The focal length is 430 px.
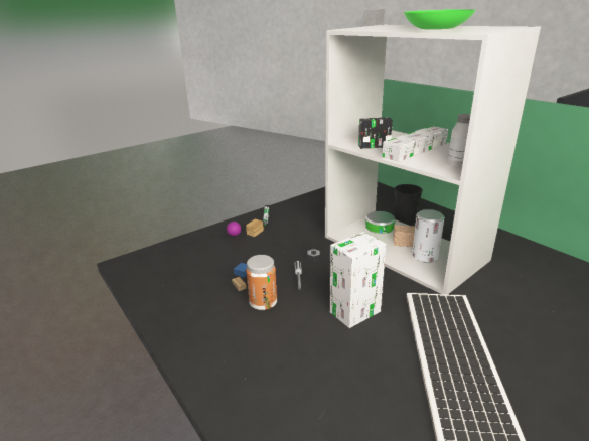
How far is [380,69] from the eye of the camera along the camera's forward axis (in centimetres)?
115.2

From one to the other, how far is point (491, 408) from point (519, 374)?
123 mm

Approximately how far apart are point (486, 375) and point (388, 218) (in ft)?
1.830

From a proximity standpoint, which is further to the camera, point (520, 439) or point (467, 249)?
point (467, 249)

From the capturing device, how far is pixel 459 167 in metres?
0.934

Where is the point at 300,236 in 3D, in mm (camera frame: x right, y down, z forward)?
(17, 46, 1255)

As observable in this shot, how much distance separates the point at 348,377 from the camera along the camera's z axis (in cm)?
78.5

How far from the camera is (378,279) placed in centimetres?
89.5

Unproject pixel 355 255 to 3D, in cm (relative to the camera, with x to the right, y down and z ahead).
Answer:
(11.8, 6.7, 82.8)

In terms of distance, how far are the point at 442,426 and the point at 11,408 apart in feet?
6.269

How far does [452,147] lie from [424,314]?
1.194 feet

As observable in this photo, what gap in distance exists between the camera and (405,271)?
41.97 inches

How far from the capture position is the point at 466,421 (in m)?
0.681

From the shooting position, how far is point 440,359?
795 mm

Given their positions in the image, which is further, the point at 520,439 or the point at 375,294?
the point at 375,294

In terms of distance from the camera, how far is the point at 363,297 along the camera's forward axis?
0.889 m

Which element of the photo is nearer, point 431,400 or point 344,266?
point 431,400

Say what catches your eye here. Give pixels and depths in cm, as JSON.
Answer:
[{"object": "can", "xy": [428, 236], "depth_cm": 106.0}, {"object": "box", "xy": [414, 143], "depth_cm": 99.1}, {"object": "bottle", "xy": [458, 141], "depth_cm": 91.1}]
